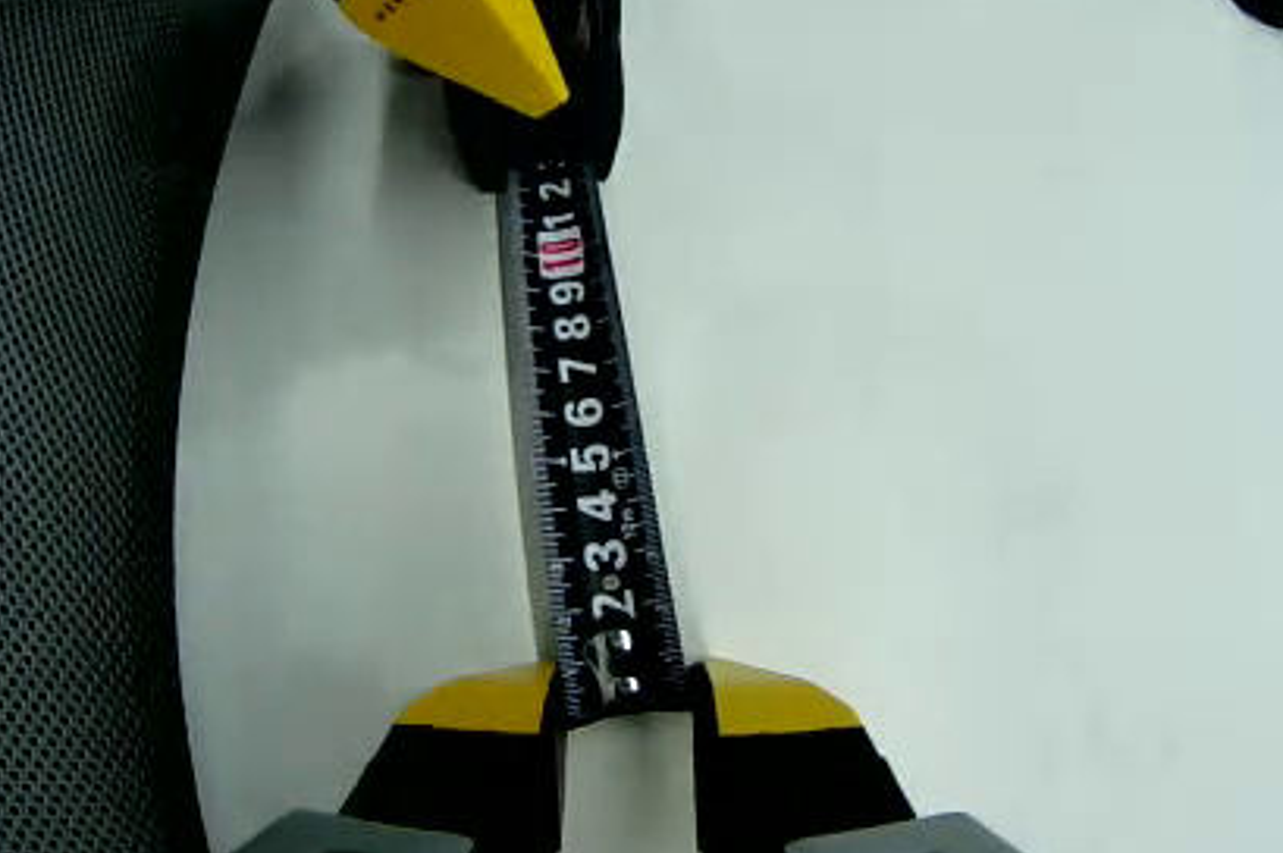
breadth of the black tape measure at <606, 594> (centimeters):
2.3
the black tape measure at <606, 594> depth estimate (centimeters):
12.2
